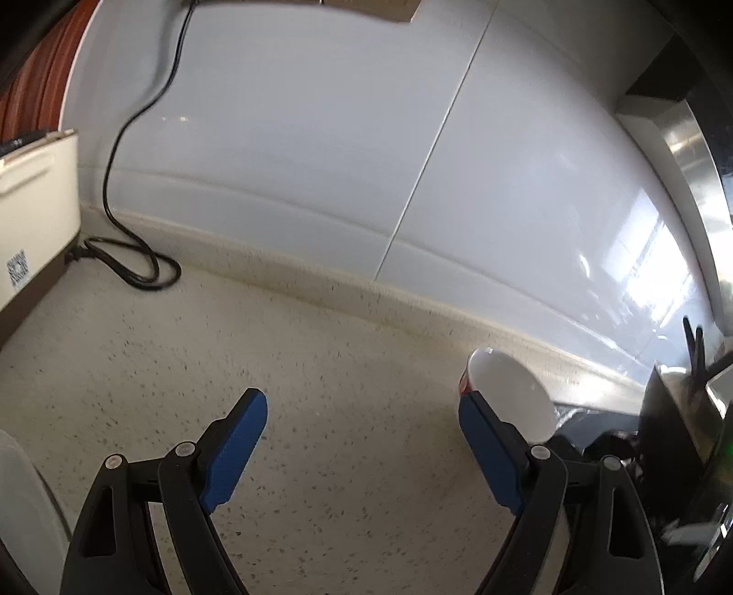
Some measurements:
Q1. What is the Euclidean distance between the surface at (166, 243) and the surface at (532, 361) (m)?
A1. That's roughly 0.501 metres.

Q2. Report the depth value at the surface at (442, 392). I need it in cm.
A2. I'd say 26.3 centimetres.

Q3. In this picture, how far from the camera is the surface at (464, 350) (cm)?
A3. The camera is 33.1 centimetres from the surface at (464, 350).

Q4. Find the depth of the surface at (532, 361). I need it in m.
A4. Maybe 0.352 metres.

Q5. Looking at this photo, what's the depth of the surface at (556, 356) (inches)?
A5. 13.8 inches from the camera.

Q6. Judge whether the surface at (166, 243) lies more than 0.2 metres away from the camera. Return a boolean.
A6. true

